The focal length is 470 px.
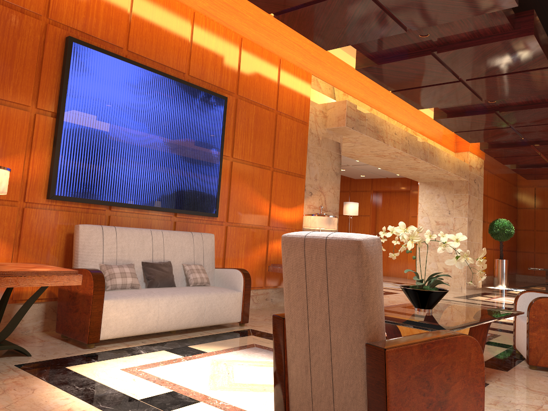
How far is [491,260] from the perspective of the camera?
14791 mm

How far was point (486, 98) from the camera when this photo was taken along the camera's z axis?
23.8 feet

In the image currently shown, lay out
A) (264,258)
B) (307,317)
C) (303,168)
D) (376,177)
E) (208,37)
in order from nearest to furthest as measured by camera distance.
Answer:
(307,317)
(208,37)
(264,258)
(303,168)
(376,177)

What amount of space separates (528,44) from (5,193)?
538cm

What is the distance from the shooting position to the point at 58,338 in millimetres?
3865

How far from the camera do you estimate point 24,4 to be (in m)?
3.95

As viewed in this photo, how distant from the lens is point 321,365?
193cm

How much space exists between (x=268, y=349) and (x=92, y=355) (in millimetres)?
1381

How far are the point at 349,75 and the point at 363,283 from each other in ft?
22.6

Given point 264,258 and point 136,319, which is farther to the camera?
point 264,258

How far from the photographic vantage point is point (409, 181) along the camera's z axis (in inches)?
571

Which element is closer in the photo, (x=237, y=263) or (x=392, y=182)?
(x=237, y=263)

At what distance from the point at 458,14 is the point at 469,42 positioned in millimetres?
866

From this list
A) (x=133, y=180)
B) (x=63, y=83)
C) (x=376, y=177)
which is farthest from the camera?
(x=376, y=177)

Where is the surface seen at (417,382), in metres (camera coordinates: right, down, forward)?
(0.52, 0.70, 1.70)

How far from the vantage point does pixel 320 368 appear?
1.94 meters

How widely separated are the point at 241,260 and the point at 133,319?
2215 mm

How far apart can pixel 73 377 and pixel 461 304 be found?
294cm

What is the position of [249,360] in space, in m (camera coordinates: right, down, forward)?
(-0.18, 1.31, 3.58)

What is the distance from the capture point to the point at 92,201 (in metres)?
4.33

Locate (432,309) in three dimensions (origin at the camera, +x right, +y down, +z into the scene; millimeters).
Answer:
(1163, 898, 3477)

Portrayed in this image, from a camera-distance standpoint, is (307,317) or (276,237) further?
(276,237)

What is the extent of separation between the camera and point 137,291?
4.05m
